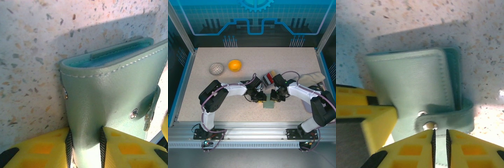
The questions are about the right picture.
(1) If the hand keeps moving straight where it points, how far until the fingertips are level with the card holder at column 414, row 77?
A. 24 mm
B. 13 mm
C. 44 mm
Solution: A
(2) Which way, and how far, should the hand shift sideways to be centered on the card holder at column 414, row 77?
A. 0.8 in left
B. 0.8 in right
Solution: A
